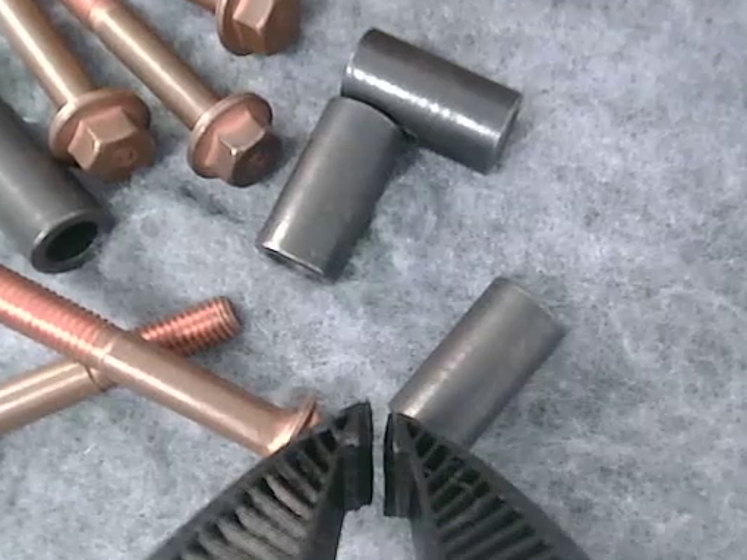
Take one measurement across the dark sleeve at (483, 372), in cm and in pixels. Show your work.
Physical size ≈ 1.8 cm
Endpoints: (444, 339), (512, 397)
Apparent size = sqrt((512 - 444)^2 + (397 - 339)^2) = 89 px
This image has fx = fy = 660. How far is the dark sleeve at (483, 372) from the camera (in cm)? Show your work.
Depth = focal length * physical size / apparent size = 660 * 1.8 / 89 = 13.3 cm
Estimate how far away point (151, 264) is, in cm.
15.1
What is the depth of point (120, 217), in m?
0.152
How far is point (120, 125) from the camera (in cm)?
13.9
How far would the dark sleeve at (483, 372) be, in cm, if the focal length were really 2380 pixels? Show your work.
Depth = focal length * physical size / apparent size = 2380 * 1.8 / 89 = 48.1 cm
